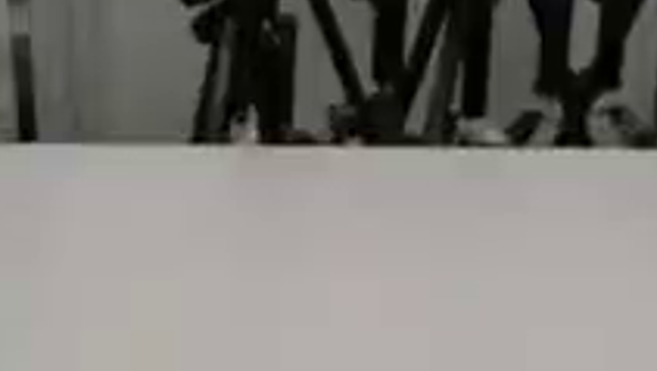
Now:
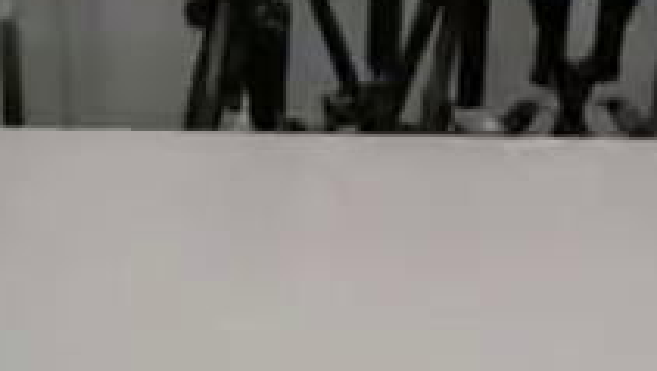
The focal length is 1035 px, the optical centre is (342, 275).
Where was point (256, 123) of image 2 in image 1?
[263, 135]
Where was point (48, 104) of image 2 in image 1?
[59, 119]
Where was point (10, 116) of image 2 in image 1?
[24, 132]
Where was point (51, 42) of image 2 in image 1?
[62, 58]
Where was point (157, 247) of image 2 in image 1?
[174, 259]
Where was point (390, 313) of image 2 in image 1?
[400, 320]
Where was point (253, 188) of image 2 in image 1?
[265, 201]
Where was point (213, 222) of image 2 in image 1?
[227, 235]
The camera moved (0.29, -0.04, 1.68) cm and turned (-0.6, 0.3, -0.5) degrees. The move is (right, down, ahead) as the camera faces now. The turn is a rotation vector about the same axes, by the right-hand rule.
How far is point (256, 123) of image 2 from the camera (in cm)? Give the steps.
In image 1: (263, 135)
Lens distortion: small
Without the rotation = (263, 135) rotated by (0.6, -0.3, 0.5) degrees = (259, 123)
Disparity in x = 259 - 256 = 3 px, too small to triangulate
Depth by eye: about 108.6 cm
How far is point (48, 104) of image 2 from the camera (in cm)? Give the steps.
In image 1: (59, 119)
Lens distortion: small
Without the rotation = (59, 119) rotated by (0.6, -0.3, 0.5) degrees = (54, 105)
Disparity in x = 54 - 48 = 6 px, too small to triangulate
Depth by eye: about 138.8 cm
